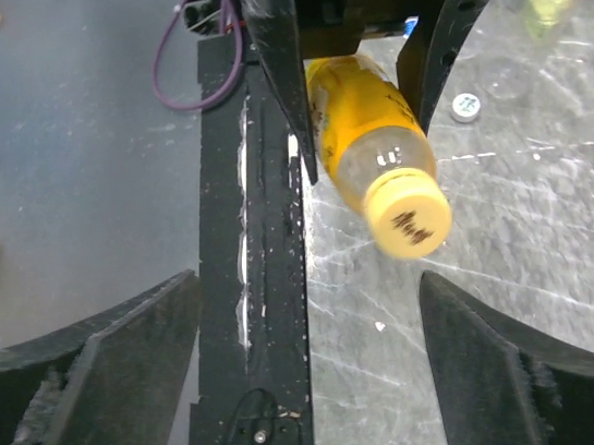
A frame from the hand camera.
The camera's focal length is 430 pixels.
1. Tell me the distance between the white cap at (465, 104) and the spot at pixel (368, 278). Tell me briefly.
The distance is about 0.219 m.
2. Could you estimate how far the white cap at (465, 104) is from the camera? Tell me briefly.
It's about 0.459 m away.
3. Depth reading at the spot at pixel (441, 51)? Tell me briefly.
Depth: 0.206 m.
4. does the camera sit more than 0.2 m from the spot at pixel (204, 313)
yes
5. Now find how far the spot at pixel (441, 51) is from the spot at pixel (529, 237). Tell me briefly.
Close to 0.285 m.
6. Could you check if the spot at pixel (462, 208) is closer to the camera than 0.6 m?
yes
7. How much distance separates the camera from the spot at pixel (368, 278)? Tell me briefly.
0.440 m from the camera.
